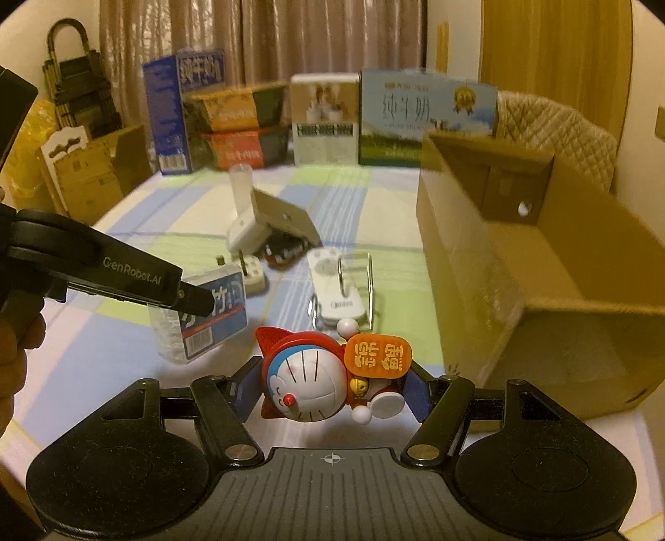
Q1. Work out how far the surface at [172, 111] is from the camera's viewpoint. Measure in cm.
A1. I'd estimate 51.0 cm.

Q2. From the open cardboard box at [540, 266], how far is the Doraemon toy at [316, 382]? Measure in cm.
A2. That's roughly 37.2 cm.

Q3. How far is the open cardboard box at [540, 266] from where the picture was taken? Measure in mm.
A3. That's 347 mm.

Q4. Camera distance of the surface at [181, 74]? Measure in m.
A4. 0.468 m, roughly.

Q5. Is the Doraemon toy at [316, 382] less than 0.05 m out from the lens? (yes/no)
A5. No

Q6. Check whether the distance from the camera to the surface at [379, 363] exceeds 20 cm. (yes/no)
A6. No

